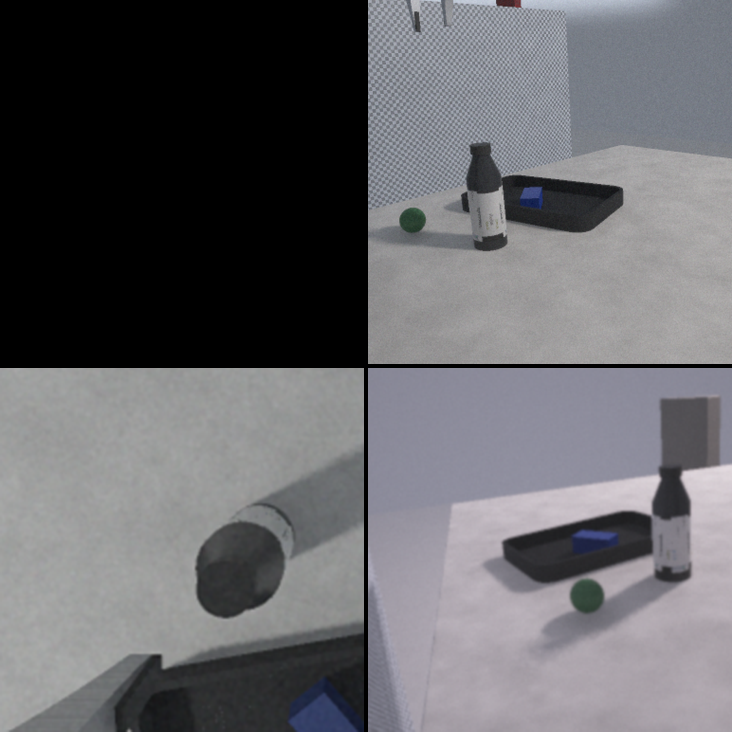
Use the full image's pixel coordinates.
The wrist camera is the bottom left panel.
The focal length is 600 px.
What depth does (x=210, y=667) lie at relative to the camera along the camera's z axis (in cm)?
47.3

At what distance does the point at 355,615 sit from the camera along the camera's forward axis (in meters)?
0.457

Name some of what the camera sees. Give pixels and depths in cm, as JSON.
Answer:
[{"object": "bottle", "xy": [242, 560], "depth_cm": 32.1}]

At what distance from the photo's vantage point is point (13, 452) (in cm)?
49.5

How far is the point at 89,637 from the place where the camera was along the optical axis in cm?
51.0
